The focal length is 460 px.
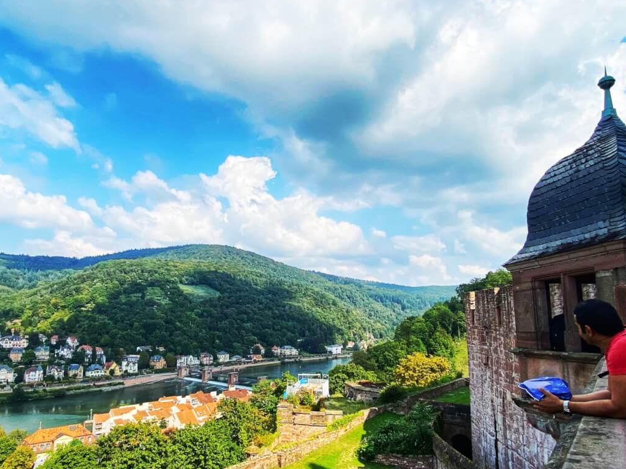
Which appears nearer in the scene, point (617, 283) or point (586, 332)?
point (586, 332)

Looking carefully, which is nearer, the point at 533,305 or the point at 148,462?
the point at 533,305

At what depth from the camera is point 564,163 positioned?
8.86m

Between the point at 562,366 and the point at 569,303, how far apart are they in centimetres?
99

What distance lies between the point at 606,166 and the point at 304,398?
33995 millimetres

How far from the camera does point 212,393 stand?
7183cm

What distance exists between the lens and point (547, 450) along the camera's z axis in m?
7.67

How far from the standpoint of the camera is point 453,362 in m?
52.5

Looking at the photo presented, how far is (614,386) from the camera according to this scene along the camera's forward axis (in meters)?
2.37

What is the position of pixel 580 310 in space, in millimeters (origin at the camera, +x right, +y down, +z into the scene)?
(1511, 445, 2751)

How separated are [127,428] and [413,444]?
12707mm

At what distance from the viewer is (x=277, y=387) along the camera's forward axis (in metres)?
53.1

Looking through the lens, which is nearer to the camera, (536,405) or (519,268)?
(536,405)

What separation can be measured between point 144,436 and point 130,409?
117 feet

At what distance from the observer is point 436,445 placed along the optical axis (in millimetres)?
13981

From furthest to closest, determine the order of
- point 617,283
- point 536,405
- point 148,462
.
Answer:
point 148,462 > point 617,283 > point 536,405

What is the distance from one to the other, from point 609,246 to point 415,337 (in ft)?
169

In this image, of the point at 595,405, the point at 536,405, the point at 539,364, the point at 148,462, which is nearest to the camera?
the point at 595,405

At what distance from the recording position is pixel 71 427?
4709 cm

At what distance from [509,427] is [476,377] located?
8.01 ft

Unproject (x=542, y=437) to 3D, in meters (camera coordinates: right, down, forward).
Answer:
(3.86, 3.48, 7.98)

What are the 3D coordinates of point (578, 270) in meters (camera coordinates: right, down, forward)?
(3.97, 0.58, 7.32)

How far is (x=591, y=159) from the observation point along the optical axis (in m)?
8.26
